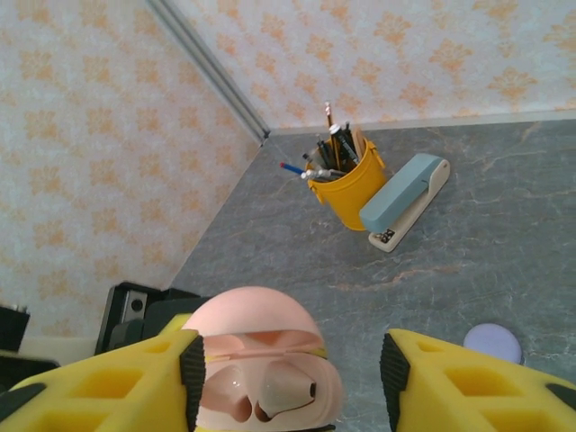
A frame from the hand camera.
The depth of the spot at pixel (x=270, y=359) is 10.6 centimetres.
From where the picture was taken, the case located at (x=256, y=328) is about 10.1 centimetres away.
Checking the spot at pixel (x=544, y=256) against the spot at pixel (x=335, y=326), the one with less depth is the spot at pixel (x=544, y=256).
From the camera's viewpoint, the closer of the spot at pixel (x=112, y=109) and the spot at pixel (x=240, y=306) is the spot at pixel (x=240, y=306).
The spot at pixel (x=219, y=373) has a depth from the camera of 11.1 centimetres.
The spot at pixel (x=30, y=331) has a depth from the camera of 61.8 centimetres.
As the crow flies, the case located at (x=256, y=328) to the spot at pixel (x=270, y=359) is 1.3 centimetres.
